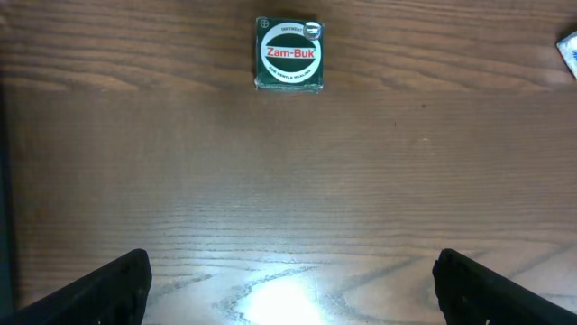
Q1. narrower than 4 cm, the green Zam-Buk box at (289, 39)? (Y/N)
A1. N.

